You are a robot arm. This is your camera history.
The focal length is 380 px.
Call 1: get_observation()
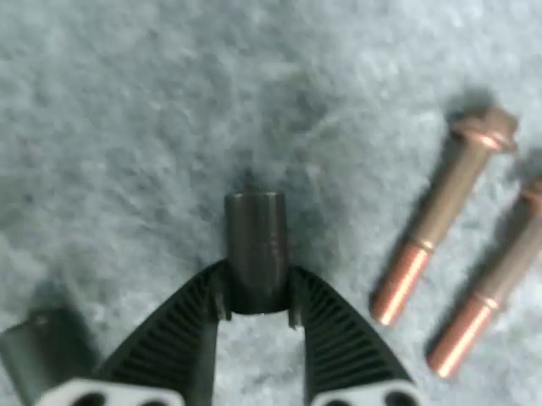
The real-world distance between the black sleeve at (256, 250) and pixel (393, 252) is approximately two inches.
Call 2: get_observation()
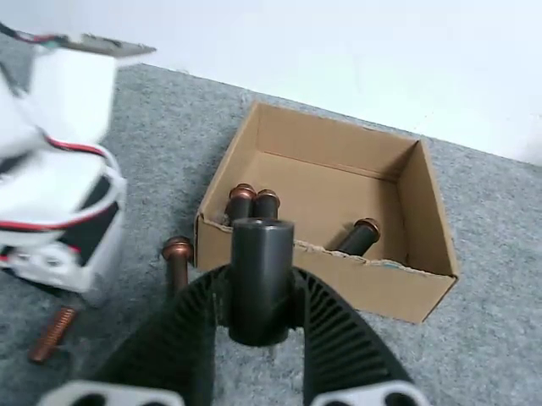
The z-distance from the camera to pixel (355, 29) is sixteen inches.
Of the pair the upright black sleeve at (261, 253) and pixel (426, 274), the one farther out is pixel (426, 274).
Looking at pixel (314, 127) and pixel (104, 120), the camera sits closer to pixel (104, 120).
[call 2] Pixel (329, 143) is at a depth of fourteen inches.
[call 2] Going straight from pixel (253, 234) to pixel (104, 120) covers four inches.
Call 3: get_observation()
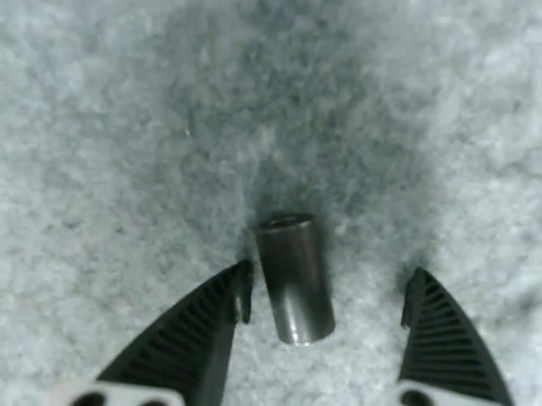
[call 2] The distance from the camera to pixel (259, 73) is eighteen inches.
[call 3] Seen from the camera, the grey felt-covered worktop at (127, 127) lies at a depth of four inches.
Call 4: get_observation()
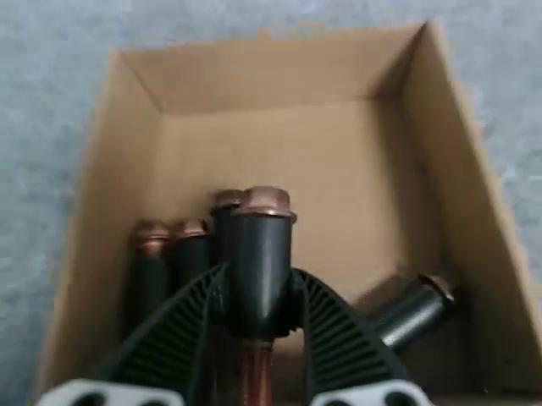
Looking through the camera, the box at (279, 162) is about eight inches away.
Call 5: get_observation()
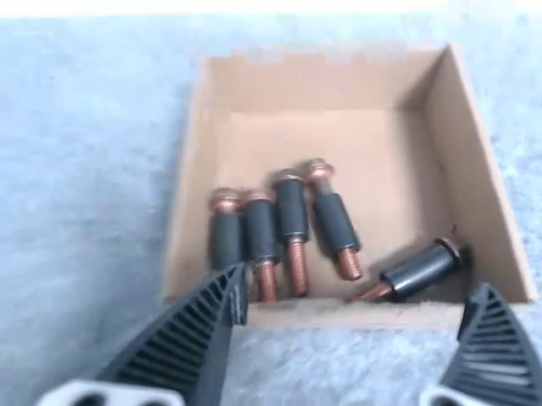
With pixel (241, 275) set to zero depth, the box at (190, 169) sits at three inches.
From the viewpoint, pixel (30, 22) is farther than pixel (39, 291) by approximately five inches.
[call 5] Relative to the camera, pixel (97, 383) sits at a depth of three inches.
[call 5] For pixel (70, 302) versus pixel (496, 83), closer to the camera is pixel (70, 302).
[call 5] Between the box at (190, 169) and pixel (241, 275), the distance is four inches.
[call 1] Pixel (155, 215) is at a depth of five inches.
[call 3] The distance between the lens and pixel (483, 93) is four inches.
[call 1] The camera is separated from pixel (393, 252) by five inches.
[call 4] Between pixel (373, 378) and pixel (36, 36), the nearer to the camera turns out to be pixel (373, 378).
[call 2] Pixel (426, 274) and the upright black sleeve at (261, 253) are six inches apart.
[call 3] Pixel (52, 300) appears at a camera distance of five inches.
